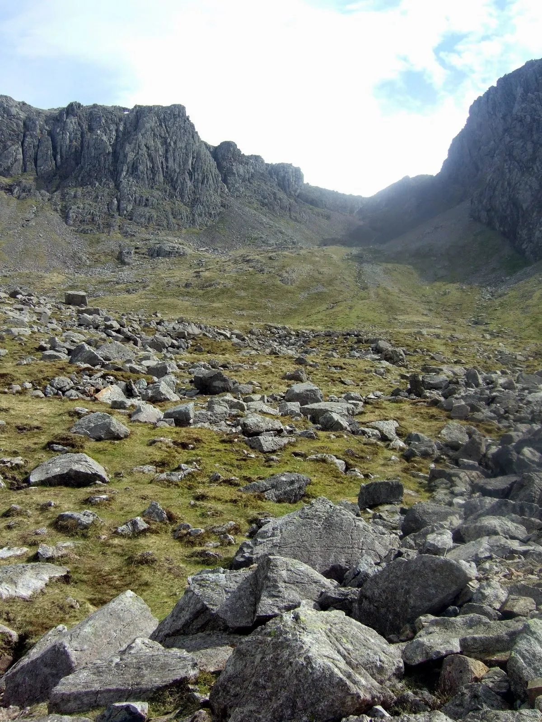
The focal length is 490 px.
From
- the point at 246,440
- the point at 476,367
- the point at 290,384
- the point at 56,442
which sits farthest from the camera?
the point at 476,367

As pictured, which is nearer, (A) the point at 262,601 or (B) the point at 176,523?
(A) the point at 262,601

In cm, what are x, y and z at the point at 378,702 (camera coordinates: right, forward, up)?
(134, 618, -429)

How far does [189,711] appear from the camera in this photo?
21.7ft

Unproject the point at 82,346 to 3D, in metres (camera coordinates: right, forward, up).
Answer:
(-12.71, 33.22, 0.96)

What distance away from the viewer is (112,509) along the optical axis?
50.5 ft

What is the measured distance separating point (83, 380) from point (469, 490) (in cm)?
2134

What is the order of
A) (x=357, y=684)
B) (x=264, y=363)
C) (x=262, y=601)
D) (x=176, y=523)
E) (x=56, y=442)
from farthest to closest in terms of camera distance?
(x=264, y=363) > (x=56, y=442) > (x=176, y=523) > (x=262, y=601) > (x=357, y=684)

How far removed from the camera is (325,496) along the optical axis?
757 inches

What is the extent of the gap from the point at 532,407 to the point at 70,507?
2902 cm

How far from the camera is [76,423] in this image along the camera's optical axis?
21594 millimetres

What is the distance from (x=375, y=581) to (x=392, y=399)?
29956 mm

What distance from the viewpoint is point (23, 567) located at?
11.4m

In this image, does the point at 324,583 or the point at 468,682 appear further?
the point at 324,583

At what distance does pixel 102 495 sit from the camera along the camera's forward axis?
16.0m

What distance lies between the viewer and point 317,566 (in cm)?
1128

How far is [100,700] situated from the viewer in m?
6.95

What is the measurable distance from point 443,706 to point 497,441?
23.4 metres

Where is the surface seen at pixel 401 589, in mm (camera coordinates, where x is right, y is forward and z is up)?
(2370, 8938, -4147)

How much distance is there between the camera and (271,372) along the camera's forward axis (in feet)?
139

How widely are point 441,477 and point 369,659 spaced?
16884 millimetres

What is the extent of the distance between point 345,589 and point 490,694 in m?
3.74

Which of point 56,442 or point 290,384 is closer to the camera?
point 56,442
